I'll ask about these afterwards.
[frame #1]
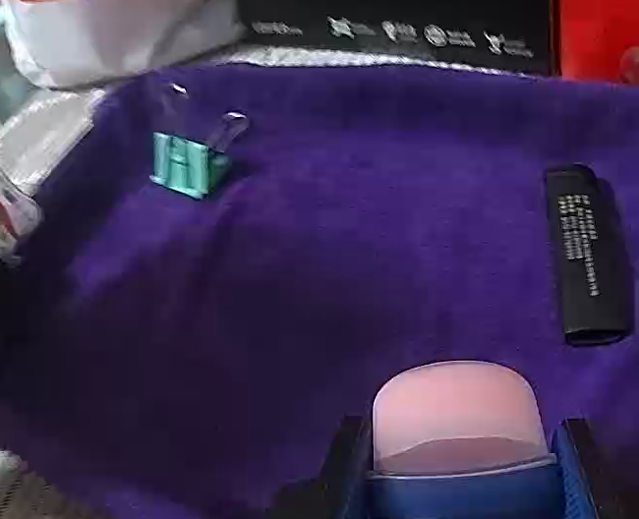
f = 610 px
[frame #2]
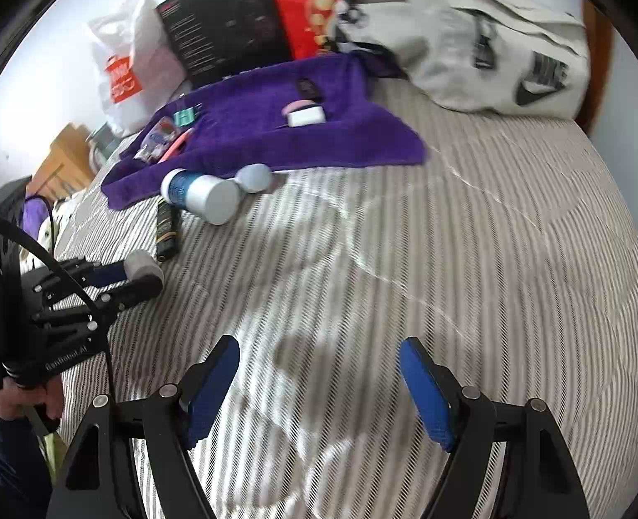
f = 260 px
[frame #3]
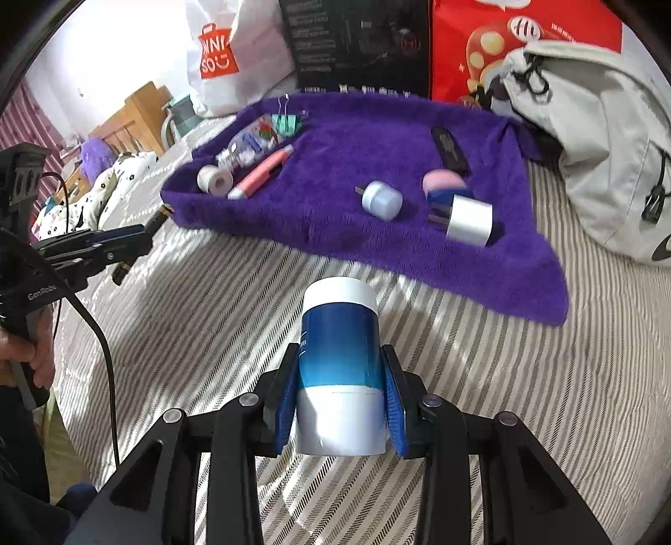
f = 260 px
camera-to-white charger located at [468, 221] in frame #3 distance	5.7 in
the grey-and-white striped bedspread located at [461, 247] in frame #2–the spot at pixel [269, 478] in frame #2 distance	7.1 in
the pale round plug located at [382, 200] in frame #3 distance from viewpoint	6.7 in
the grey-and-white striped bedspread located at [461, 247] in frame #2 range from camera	5.7 in
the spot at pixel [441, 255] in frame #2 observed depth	5.7 in
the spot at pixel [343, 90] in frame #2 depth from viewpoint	10.2 in
